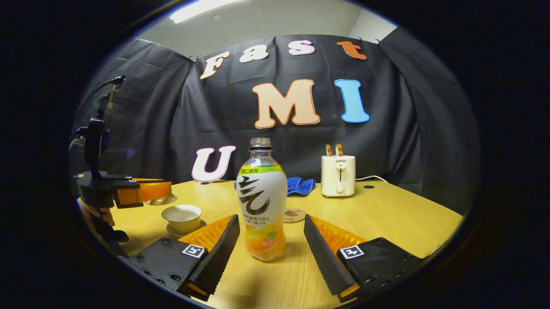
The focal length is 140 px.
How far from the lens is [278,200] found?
157mm

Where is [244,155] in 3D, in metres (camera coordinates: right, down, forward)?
(-0.205, -0.020, 0.902)

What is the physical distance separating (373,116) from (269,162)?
0.78m

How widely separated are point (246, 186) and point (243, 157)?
2.572 ft

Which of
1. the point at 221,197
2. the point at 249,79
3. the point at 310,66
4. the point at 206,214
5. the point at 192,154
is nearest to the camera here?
the point at 206,214

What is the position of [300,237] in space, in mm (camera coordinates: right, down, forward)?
(55, 198, 251)

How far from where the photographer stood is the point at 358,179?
0.69 meters

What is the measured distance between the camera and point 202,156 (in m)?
0.91

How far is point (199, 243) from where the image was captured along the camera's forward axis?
0.261 feet

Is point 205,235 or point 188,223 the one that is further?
point 188,223

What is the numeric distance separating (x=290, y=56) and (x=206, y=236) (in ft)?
3.58

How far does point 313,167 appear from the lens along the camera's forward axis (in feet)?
2.51

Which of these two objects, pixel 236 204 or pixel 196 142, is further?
pixel 196 142

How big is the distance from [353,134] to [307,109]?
1.006ft

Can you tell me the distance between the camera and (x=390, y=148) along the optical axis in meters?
0.60

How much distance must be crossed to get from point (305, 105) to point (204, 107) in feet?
2.58

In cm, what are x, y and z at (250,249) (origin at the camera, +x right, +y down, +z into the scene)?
(-4.0, 16.8, 17.1)

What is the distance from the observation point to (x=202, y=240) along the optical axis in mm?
84

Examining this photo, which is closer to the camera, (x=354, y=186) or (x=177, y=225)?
(x=177, y=225)

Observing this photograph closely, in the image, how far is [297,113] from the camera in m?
0.73

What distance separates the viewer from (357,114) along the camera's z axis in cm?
64.3

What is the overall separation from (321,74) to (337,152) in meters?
0.57

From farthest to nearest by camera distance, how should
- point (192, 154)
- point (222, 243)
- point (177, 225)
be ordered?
point (192, 154) → point (177, 225) → point (222, 243)
